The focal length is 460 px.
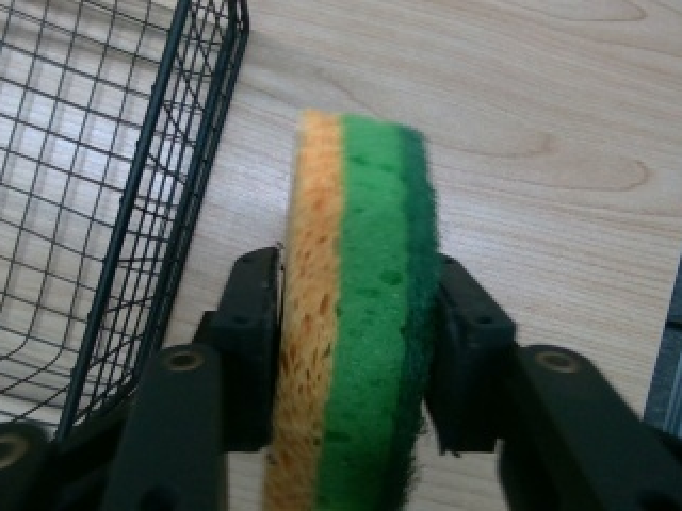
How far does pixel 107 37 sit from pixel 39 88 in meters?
0.032

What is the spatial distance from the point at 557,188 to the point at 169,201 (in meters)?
0.150

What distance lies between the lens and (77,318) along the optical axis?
0.543ft

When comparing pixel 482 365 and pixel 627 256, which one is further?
pixel 627 256

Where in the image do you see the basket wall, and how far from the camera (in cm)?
(163,192), 16.9 cm

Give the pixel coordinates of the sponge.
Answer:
(361, 320)

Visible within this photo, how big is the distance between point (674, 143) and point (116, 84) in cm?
22.1

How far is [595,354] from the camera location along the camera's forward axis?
0.189m

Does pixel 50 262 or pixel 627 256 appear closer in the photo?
pixel 50 262

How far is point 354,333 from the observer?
0.074 meters

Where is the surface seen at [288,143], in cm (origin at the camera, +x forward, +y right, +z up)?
(17.7, -2.0, 4.3)

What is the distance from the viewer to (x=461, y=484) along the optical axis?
0.597 feet

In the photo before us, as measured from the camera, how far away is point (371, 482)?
7.7 centimetres

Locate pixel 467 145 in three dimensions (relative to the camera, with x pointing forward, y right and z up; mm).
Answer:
(185, 49, 43)

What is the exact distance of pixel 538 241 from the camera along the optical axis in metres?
0.187

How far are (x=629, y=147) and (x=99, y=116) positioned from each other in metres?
0.207

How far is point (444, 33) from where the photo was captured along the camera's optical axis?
0.607 ft

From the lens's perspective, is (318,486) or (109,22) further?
(109,22)

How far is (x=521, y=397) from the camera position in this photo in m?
0.068
